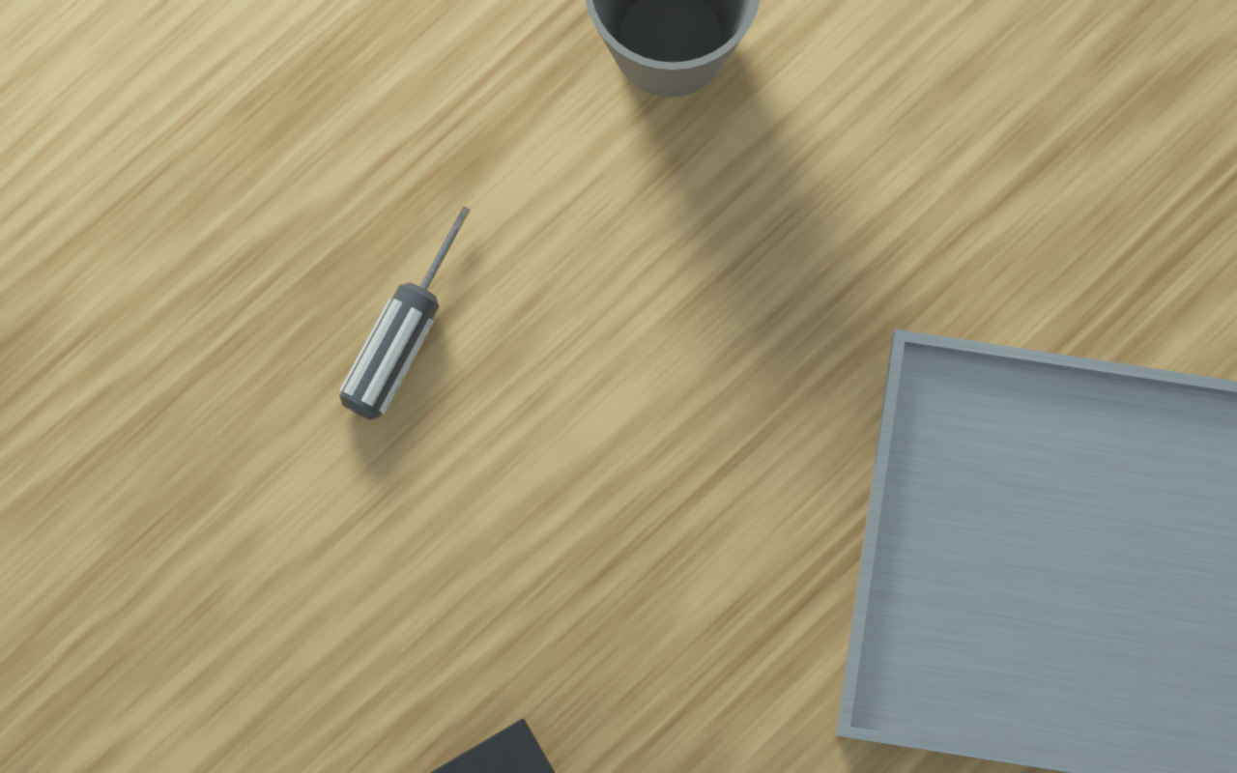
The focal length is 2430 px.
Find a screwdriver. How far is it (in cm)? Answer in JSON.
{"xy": [394, 340], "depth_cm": 103.8}
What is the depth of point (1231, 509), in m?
1.042
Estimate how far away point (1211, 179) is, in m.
1.066
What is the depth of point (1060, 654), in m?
1.034
